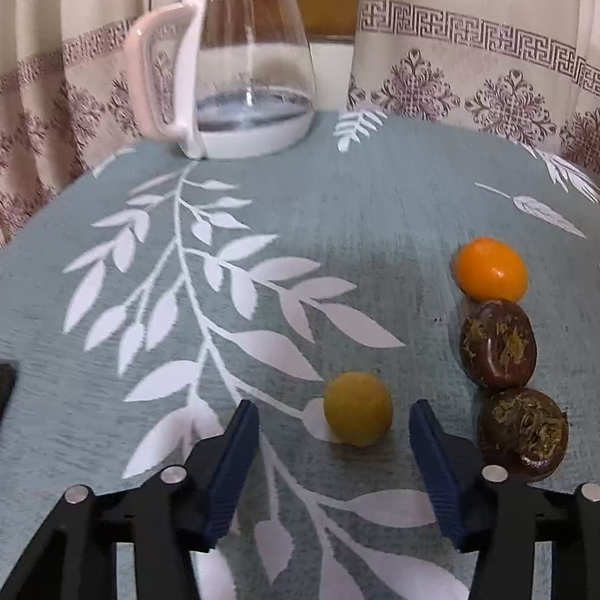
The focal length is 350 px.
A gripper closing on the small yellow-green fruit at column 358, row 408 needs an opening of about 25 millimetres.
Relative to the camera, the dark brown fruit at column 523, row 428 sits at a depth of 113 millimetres.
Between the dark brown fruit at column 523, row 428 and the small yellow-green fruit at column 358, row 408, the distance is 65 millimetres.
